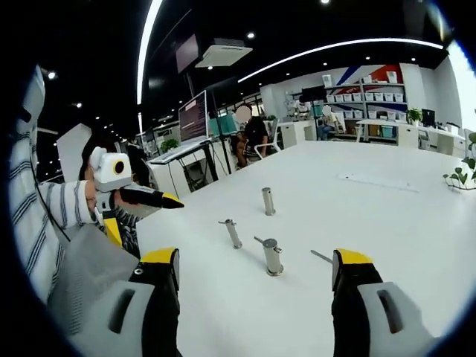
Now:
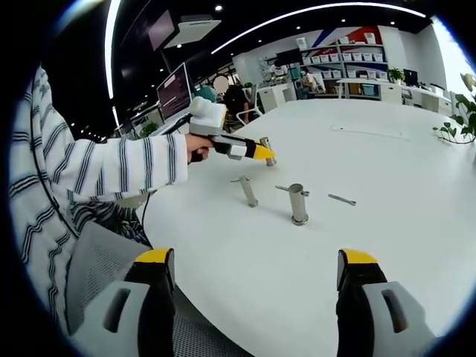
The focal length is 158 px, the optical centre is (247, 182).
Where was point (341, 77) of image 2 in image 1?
[361, 118]
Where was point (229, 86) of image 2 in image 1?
[251, 117]
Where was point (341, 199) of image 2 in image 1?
[322, 256]
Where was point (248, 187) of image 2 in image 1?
[233, 230]
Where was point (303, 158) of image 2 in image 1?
[299, 207]
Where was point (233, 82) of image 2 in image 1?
[258, 113]
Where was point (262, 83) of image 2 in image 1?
[285, 117]
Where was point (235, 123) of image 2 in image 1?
[252, 154]
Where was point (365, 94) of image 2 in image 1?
[383, 135]
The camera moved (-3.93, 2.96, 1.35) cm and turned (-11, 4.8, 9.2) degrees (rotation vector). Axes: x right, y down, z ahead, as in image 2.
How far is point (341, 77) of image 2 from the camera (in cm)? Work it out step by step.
Match in image 1: (361, 118)
Lens distortion: too large to triangulate
Depth ≈ 338.4 cm
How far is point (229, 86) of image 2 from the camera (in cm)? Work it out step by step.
Match in image 1: (251, 117)
Lens distortion: too large to triangulate
Depth ≈ 195.3 cm
